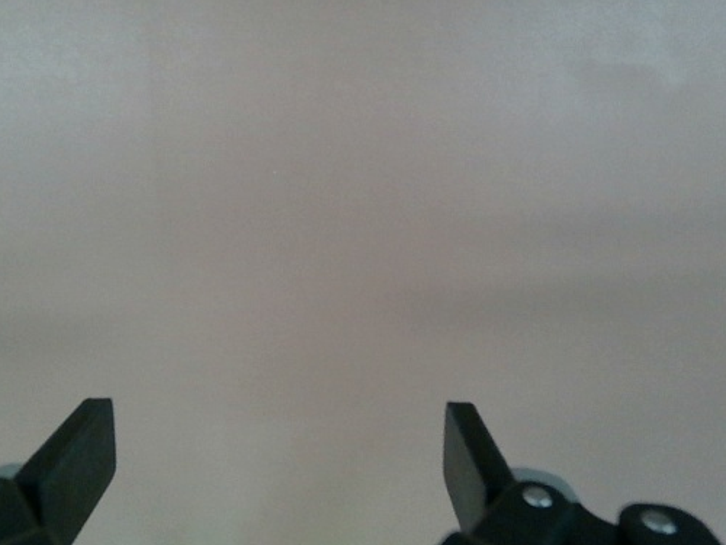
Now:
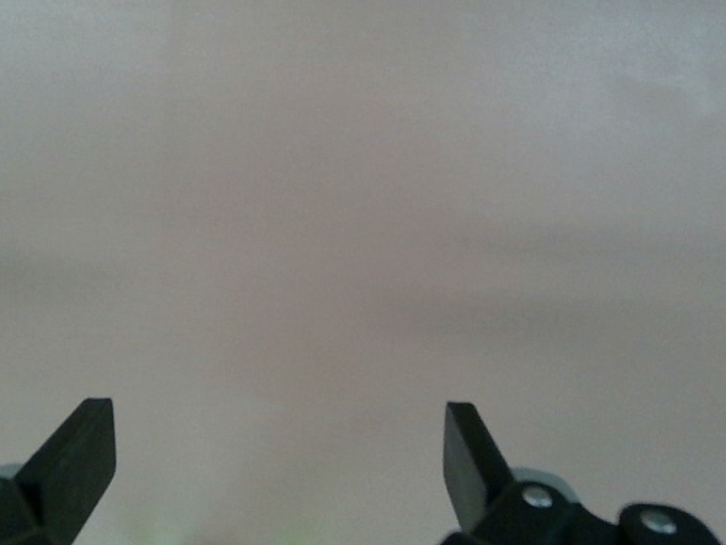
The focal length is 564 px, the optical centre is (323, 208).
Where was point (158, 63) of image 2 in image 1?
[142, 107]
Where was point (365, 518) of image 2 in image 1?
[398, 524]
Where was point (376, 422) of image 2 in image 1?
[396, 427]
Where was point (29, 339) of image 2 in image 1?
[52, 386]
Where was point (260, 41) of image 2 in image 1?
[235, 74]
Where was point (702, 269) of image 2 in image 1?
[695, 237]
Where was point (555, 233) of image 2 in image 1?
[545, 220]
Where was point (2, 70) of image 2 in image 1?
out of view
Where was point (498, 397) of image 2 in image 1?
[513, 388]
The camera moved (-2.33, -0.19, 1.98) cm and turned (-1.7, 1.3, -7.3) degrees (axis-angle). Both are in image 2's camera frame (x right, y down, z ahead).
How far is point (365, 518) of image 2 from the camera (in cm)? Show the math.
Same point in image 1: (398, 524)
Lens distortion: small
Corrected for the turn = (398, 524) rotated by (1.7, -1.3, 7.3) degrees = (345, 508)
Disparity in x = 345 − 365 = -20 px
Pixels from centre = 345 − 323 = 22 px
Depth = (focal length × move right − pixels from centre × move ahead) ÷ disparity = (564 × (-2.33) − 22 × 1.98) ÷ (-20) = (-1314.12 − 43.56) ÷ (-20) = -1357.68 ÷ (-20) = 67.9 cm
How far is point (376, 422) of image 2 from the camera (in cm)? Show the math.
Same point in image 1: (396, 427)
Lens distortion: small
Corrected for the turn = (396, 427) rotated by (1.7, -1.3, 7.3) degrees = (355, 414)
Disparity in x = 355 − 376 = -21 px
Pixels from centre = 355 − 323 = 32 px
Depth = (focal length × move right − pixels from centre × move ahead) ÷ disparity = (564 × (-2.33) − 32 × 1.98) ÷ (-21) = (-1314.12 − 63.36) ÷ (-21) = -1377.48 ÷ (-21) = 65.6 cm
